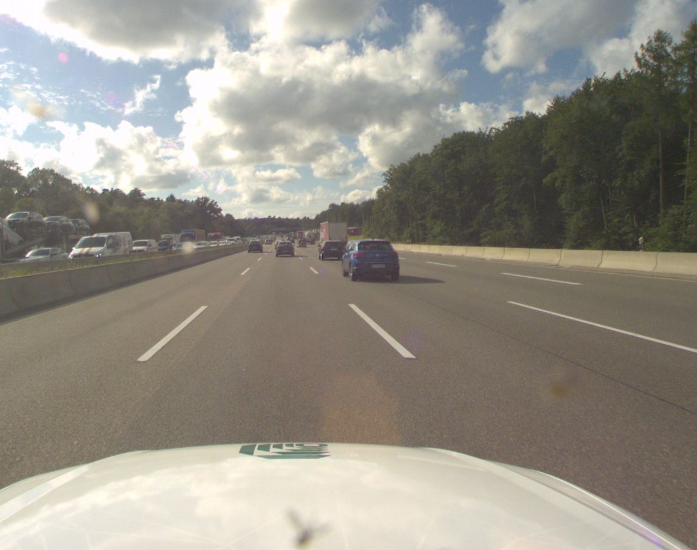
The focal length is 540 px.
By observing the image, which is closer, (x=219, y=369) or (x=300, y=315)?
(x=219, y=369)

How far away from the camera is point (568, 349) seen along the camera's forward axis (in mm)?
7757

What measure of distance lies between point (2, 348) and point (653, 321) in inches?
421

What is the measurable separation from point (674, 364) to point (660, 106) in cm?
6538

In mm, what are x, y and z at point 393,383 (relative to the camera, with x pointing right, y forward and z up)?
(398, 5840, -1109)

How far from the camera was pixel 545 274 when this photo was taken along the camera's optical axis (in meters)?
22.3

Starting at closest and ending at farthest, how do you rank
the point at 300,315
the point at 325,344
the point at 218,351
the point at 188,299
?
the point at 218,351 < the point at 325,344 < the point at 300,315 < the point at 188,299

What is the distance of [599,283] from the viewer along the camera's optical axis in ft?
60.0

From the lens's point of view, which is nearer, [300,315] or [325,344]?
[325,344]

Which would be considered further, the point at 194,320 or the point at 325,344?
the point at 194,320

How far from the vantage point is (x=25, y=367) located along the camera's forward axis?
248 inches

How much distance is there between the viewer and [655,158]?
218ft

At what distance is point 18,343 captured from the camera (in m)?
7.84

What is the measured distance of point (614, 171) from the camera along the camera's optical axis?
8010 centimetres

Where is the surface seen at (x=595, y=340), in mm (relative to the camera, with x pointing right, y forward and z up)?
(3410, 8364, -897)

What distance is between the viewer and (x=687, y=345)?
26.8ft

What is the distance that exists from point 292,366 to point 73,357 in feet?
10.2

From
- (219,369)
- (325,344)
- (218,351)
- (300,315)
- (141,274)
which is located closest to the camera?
(219,369)

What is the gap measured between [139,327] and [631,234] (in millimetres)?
75415

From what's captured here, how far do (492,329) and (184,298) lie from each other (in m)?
8.55

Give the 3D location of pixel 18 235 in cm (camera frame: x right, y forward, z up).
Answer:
(-2114, 3163, 241)

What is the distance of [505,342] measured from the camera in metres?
8.23

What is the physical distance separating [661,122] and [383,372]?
66.0 meters
